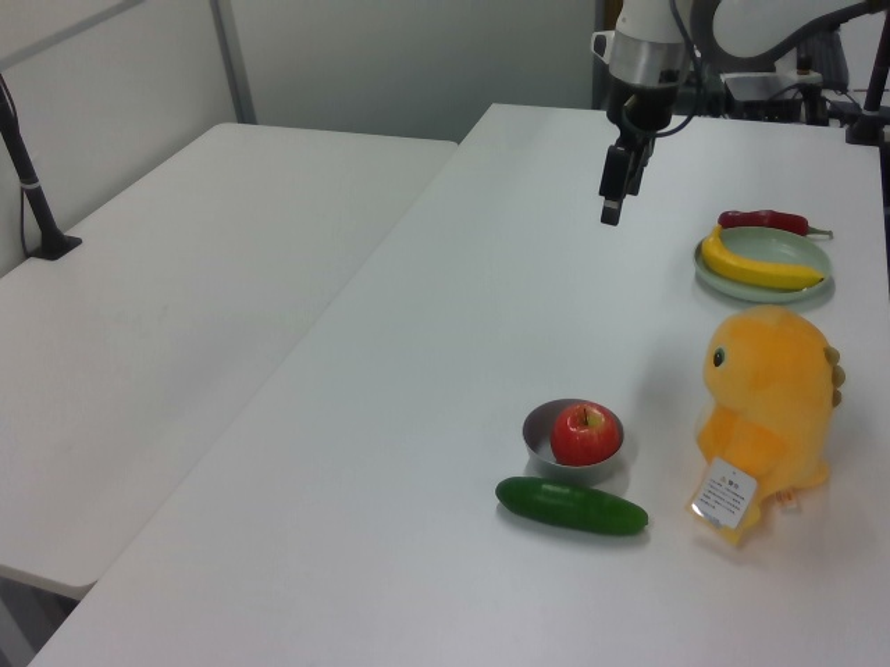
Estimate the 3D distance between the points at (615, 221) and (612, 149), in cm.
9.9
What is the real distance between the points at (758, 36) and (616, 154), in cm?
21.1
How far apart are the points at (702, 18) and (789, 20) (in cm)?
7.7
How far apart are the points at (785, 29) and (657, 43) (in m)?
0.152
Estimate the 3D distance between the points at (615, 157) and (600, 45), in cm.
14.1
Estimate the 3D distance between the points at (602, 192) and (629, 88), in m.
0.121
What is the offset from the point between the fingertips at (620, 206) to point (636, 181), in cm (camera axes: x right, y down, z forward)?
2.4, -3.5, 1.9
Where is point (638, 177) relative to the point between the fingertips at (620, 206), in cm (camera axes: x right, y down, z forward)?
2.6, -4.0, 1.5
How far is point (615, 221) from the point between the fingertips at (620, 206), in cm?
5.1
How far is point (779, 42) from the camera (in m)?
0.796
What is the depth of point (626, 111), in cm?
96.4
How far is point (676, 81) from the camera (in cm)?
93.7
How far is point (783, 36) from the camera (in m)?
0.792
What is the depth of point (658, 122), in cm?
96.8
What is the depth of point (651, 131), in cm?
97.1
